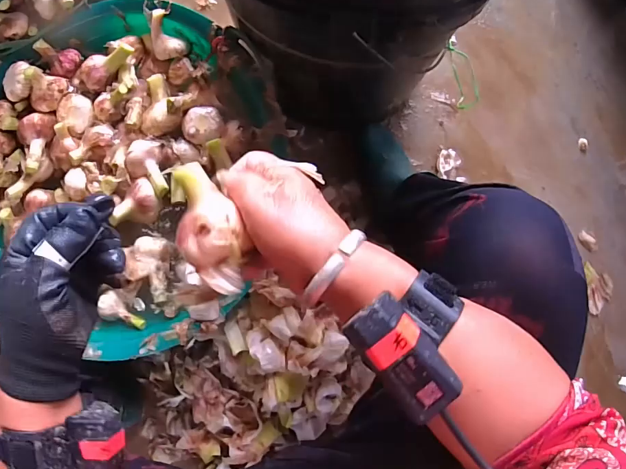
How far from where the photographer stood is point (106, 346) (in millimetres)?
504

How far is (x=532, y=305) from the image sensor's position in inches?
10.04

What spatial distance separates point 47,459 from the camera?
0.204m

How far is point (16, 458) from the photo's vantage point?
7.58 inches

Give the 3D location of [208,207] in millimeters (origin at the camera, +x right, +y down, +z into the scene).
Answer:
(-68, -18, 271)

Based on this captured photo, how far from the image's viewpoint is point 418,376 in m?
0.201

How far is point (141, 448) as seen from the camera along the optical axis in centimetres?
62.7

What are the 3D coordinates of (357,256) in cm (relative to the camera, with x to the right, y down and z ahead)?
(2.7, 1.3, 25.2)

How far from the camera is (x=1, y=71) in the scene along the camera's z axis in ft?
1.764

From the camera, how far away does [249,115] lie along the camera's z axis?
22.29 inches

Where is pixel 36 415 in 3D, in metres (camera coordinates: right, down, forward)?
(-0.176, 0.119, 0.213)

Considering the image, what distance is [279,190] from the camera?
26.0 centimetres
